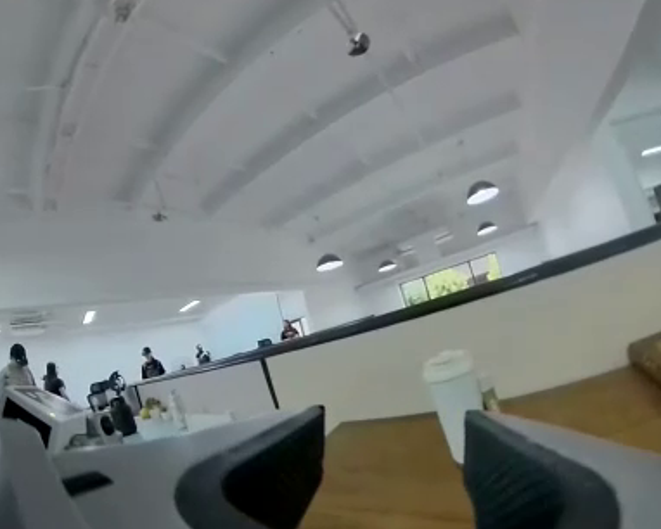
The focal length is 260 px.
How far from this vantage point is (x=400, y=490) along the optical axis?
0.336 metres

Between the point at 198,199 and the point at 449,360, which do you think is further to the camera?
the point at 198,199

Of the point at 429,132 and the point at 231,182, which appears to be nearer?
the point at 429,132

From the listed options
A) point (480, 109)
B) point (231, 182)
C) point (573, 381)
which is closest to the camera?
point (573, 381)

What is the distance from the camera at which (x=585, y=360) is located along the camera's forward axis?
0.385 meters

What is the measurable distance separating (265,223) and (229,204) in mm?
1027

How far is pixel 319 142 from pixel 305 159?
0.402 metres

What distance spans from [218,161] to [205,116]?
3.052 ft

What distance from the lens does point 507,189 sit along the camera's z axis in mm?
4476

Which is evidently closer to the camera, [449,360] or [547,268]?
[449,360]

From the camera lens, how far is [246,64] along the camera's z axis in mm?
2241

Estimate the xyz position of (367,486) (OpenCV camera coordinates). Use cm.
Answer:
(4.8, 40.1, 37.8)

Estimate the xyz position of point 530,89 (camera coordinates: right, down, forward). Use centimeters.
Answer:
(257.1, -252.3, 256.6)

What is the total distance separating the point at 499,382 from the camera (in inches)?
19.61

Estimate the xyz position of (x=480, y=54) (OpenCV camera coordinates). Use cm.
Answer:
(166.7, -265.8, 240.7)

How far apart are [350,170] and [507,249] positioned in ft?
11.440

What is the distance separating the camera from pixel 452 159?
4345mm

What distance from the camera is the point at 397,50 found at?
2465 millimetres

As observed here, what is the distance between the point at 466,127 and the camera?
11.664 ft

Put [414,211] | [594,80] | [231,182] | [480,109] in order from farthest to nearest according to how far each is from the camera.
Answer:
[414,211]
[231,182]
[480,109]
[594,80]

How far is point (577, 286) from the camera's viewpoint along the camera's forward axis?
416 mm

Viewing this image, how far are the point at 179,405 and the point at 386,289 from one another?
515.7cm

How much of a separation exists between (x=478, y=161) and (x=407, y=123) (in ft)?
6.303
